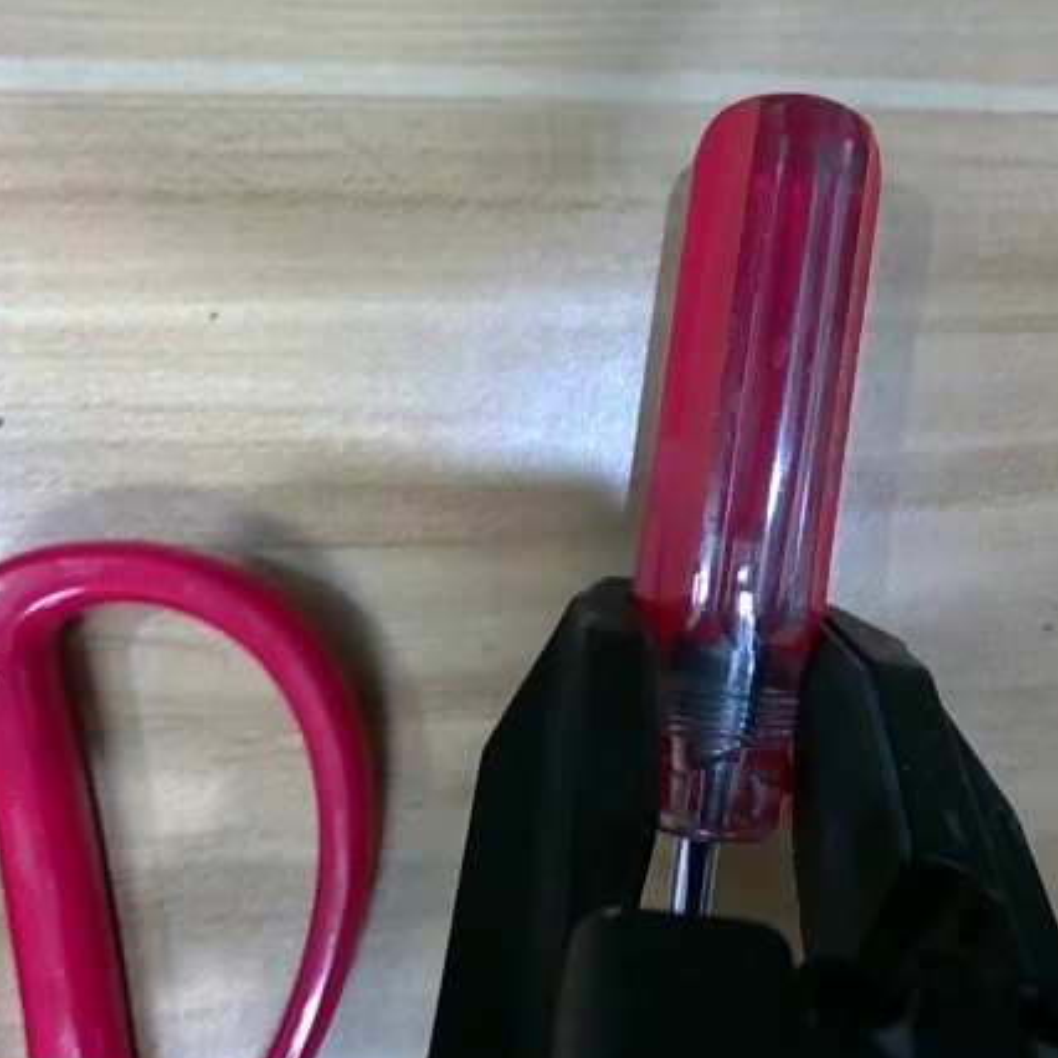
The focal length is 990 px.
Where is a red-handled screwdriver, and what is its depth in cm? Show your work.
Pixel: (758, 423)
Opposite edges: (687, 839), (789, 96)
Apparent size = sqrt((789 - 687)^2 + (839 - 96)^2) = 750 px
Actual size: about 7.8 cm
Distance = focal length * actual size / apparent size = 990 * 7.8 / 750 = 10.3 cm
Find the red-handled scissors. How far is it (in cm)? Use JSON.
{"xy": [53, 833], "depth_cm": 11.1}
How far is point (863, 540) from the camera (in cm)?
11.8
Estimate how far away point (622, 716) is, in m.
0.088
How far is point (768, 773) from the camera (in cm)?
10.5
